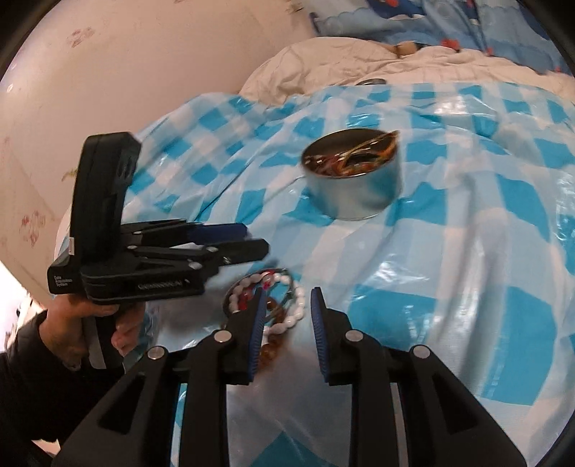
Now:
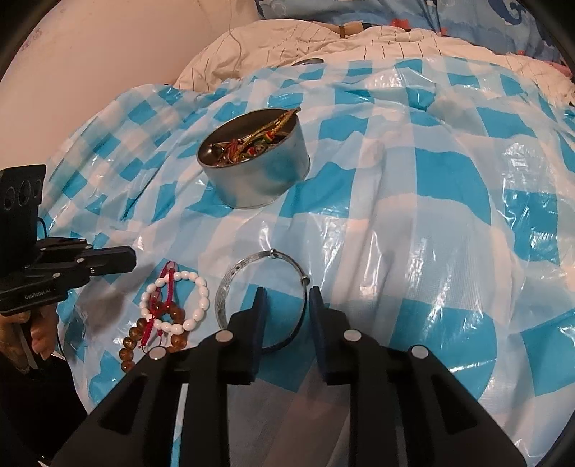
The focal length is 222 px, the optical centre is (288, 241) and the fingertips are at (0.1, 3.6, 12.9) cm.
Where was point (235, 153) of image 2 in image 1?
[340, 166]
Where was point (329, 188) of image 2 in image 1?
[426, 205]
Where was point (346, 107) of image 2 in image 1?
[424, 132]
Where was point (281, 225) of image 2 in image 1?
[389, 237]
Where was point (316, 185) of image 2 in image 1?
[414, 203]
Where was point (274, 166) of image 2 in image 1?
[383, 183]
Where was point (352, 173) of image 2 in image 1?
[443, 193]
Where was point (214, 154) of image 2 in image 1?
[310, 166]
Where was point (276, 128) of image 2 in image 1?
[371, 147]
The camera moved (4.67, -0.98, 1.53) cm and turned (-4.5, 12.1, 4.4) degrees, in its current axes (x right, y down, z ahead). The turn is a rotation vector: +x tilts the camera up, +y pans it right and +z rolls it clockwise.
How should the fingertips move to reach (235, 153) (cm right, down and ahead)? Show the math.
Match in image 1: (340, 166)
Lens distortion: too large to triangulate
Depth ~ 18.6 cm
Right of the camera ~ -4.8 cm
Down from the camera ~ -8.0 cm
From the fingertips = (right, down, depth) - fingertips = (-4.8, -8.0, 18.6) - (0.1, 3.6, 12.9) = (-4.9, -11.6, 5.7) cm
Would closing now pinch that exact spot? no
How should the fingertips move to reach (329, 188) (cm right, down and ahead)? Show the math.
Match in image 1: (426, 205)
Lens distortion: too large to triangulate
Depth ~ 15.1 cm
Right of the camera = (x - centre x) * depth / focal length = (329 - 288) * 15.1 / 222 = 2.8 cm
Down from the camera = (y - centre y) * depth / focal length = (188 - 241) * 15.1 / 222 = -3.6 cm
From the fingertips = (right, down, depth) - fingertips = (2.8, -3.6, 15.1) - (0.1, 3.6, 12.9) = (2.7, -7.2, 2.2) cm
Would closing now pinch that exact spot? no
